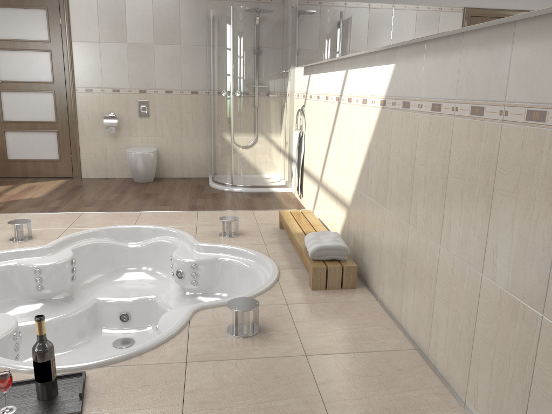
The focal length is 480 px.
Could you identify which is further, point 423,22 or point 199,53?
point 199,53

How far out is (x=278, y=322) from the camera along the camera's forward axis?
2.31 metres

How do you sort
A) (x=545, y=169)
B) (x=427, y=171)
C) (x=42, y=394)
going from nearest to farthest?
1. (x=545, y=169)
2. (x=42, y=394)
3. (x=427, y=171)

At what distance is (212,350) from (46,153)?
4.58 metres

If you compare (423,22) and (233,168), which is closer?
(423,22)

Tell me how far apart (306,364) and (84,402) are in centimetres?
85

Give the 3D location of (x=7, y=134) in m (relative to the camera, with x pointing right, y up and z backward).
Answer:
(-3.14, 0.85, -5.59)

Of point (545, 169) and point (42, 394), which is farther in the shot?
point (42, 394)

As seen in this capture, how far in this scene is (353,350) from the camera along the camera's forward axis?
2076 millimetres

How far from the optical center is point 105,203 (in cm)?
457

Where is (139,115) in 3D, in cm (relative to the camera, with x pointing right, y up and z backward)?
(-163, 110, -570)

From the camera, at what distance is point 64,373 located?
73.4 inches

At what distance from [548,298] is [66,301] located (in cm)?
302

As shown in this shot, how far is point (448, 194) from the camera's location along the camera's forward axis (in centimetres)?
183

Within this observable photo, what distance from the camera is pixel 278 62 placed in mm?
4944

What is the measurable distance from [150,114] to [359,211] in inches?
143

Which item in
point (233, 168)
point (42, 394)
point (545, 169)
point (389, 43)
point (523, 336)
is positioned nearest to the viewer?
point (545, 169)

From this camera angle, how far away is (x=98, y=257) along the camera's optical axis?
3666 millimetres

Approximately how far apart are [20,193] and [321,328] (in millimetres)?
3922

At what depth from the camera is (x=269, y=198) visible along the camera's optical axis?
492cm

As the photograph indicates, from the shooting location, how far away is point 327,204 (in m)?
3.70

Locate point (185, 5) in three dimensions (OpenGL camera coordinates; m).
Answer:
(-1.04, 2.32, -5.49)

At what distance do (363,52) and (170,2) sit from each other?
3.64 meters
